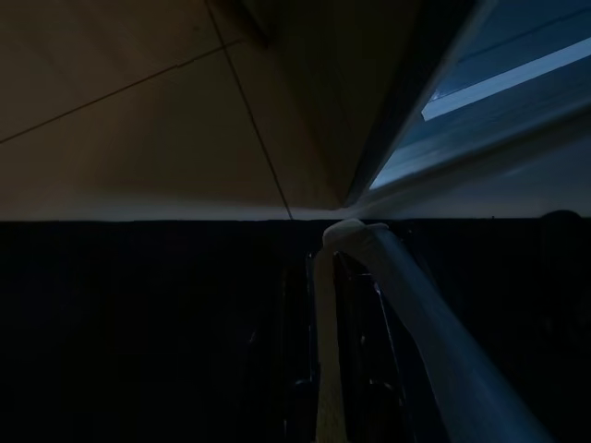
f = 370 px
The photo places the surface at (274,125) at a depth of 57cm.
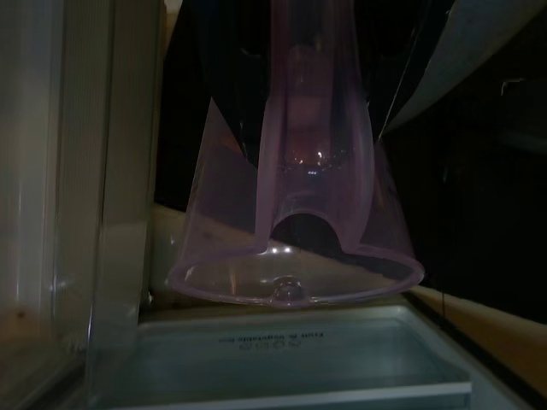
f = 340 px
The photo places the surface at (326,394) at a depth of 37cm.
